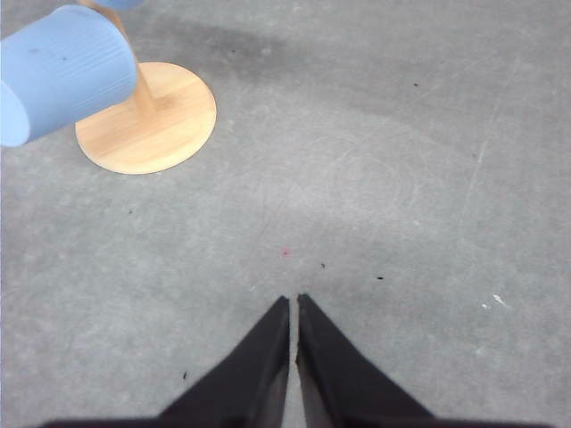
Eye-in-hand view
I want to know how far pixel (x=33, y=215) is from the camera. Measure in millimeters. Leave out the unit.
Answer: 395
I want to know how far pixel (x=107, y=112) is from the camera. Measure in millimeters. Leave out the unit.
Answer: 440
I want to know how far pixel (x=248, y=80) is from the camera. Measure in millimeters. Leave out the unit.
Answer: 480
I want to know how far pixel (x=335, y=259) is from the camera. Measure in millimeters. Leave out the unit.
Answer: 375
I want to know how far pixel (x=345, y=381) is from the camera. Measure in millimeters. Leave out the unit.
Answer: 77
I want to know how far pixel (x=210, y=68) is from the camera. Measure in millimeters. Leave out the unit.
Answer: 489
